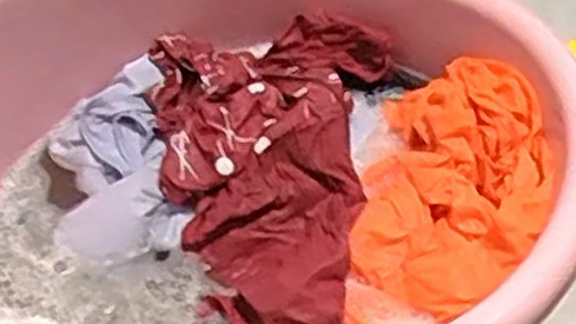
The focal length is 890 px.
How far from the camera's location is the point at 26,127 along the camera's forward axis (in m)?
0.750

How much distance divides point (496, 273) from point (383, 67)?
0.241 metres

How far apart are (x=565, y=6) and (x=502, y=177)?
1.701ft

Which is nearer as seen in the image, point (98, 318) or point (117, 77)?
point (98, 318)

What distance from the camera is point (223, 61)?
0.734 metres

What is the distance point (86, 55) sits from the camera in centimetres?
74.7

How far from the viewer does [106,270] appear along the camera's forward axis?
0.683 meters

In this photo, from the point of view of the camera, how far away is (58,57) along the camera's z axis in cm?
71.9

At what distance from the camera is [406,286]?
65.9 cm

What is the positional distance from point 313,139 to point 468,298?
169 millimetres

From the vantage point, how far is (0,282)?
684mm

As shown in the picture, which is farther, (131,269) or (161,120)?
(161,120)

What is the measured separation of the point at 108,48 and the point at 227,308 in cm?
25.3

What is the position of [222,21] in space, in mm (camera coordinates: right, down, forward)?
(-58, -124, 788)

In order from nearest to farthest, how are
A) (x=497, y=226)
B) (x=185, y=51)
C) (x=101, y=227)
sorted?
(x=497, y=226), (x=101, y=227), (x=185, y=51)

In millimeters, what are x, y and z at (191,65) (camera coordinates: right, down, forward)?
(-83, -83, 766)

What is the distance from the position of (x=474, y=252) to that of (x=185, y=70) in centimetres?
29.5

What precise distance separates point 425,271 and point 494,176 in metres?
0.099

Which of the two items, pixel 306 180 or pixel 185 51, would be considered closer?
pixel 306 180

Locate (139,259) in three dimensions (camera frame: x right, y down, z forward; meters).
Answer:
(-0.115, 0.076, 0.690)

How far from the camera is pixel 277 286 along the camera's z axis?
62.9 cm

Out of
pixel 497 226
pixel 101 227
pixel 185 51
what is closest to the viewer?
pixel 497 226

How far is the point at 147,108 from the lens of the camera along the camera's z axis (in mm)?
767
